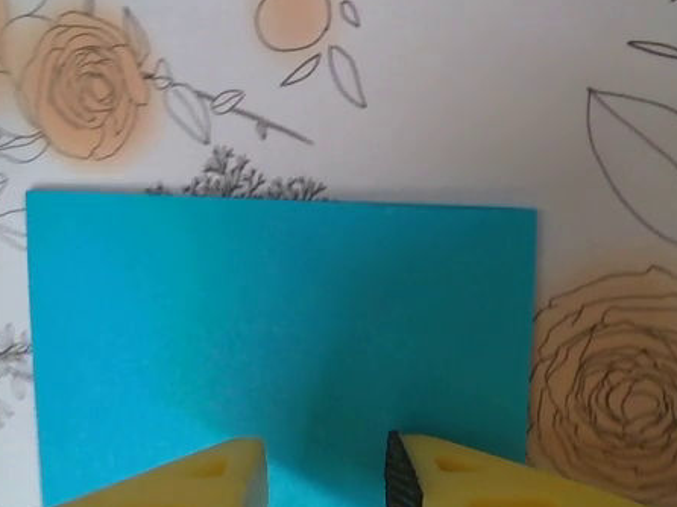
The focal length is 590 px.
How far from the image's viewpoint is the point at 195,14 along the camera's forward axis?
0.319ft

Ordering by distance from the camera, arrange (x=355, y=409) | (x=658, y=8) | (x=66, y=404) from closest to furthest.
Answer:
(x=658, y=8) < (x=355, y=409) < (x=66, y=404)

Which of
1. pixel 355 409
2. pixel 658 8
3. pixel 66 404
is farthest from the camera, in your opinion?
pixel 66 404

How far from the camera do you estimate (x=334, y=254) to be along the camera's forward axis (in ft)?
0.315

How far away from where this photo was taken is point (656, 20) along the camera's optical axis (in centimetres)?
7.7

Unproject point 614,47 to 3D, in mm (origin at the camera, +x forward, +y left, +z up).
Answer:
(79, -37, 28)

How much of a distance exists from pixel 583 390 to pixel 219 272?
0.061 meters

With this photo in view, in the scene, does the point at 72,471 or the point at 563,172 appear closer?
the point at 563,172

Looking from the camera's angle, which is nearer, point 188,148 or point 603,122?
point 603,122

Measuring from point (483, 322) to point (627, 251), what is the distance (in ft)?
0.074

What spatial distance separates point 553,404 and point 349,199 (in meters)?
0.043

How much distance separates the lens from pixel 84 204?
11.0 centimetres

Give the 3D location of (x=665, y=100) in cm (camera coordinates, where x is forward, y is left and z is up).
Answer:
(7.8, -4.3, 2.0)

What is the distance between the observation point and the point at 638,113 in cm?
7.9

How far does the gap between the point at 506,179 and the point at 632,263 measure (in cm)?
2.1

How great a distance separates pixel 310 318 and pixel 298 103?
0.035 m

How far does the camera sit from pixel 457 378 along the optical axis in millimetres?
93

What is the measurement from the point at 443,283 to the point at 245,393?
4.1 cm

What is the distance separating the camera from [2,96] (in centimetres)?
11.3

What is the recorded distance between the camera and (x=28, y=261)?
0.117 metres

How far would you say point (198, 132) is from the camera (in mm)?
101

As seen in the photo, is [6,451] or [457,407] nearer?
[457,407]

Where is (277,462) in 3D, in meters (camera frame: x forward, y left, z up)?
(0.105, 0.011, -0.037)
